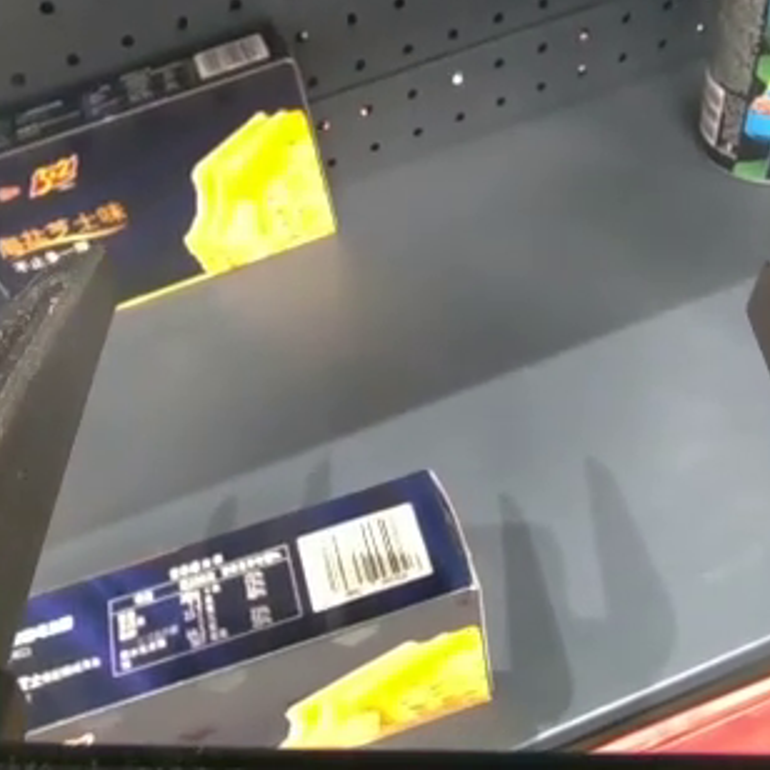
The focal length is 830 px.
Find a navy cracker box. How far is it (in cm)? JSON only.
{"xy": [148, 166], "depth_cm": 36.1}
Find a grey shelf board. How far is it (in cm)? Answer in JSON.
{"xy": [503, 343], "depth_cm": 36.8}
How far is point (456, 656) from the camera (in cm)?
22.7
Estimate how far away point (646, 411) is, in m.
0.338
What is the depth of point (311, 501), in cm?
33.2
